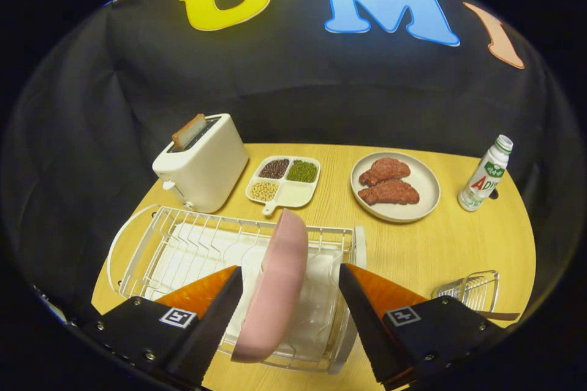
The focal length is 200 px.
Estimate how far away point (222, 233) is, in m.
0.367
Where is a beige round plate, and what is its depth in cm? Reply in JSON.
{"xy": [425, 193], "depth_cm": 36.2}
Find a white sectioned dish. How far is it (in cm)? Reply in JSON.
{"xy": [284, 182], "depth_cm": 44.0}
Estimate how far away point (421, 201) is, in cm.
35.0
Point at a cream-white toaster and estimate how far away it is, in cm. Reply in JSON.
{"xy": [203, 167], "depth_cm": 35.8}
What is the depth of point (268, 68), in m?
0.428
